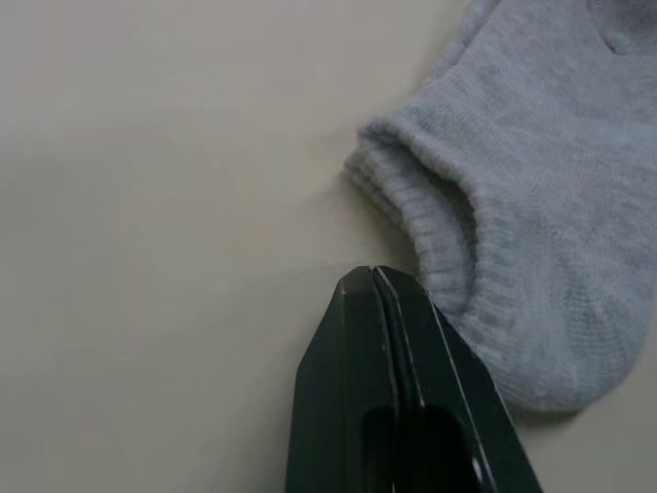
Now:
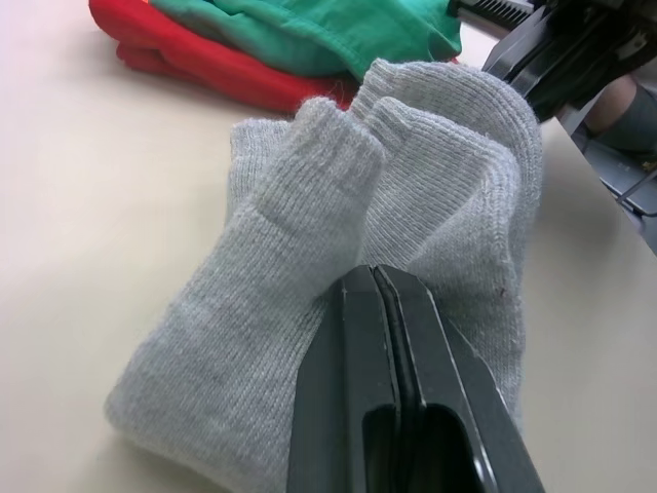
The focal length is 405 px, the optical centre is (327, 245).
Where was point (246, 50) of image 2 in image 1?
out of view
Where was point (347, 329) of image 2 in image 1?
on the gripper
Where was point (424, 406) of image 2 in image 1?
on the gripper
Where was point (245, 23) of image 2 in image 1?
out of view
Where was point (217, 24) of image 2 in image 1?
out of view
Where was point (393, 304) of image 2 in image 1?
on the gripper
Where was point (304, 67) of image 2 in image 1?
out of view
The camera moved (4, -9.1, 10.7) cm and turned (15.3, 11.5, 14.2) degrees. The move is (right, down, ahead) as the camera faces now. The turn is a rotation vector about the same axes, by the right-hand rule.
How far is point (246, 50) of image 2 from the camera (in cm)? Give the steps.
In image 1: out of view, so can't triangulate
Depth by eye ≈ 20.6 cm
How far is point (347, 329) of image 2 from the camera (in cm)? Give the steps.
In image 1: it moves with the camera, so can't triangulate
Depth by eye ≈ 6.5 cm
